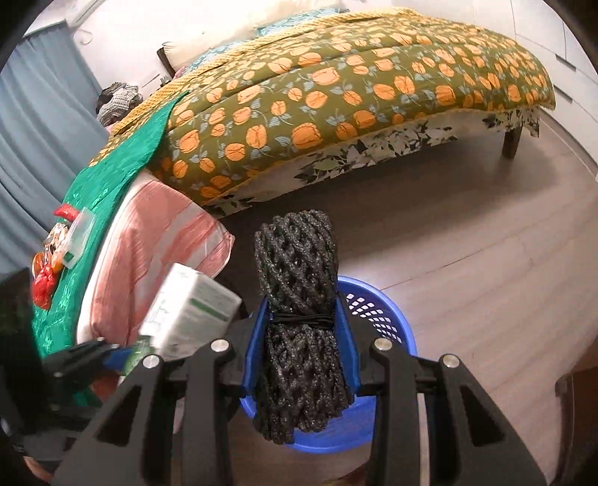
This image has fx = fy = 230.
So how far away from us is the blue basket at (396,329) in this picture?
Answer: 11.0 inches
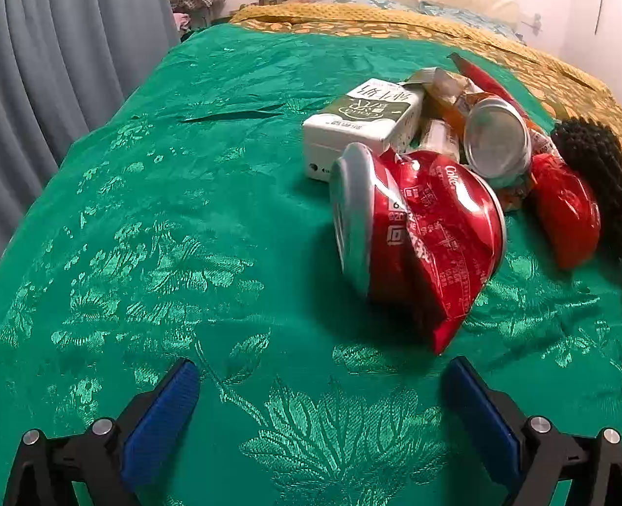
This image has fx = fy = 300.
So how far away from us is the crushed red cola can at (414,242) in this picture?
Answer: 3.6 inches
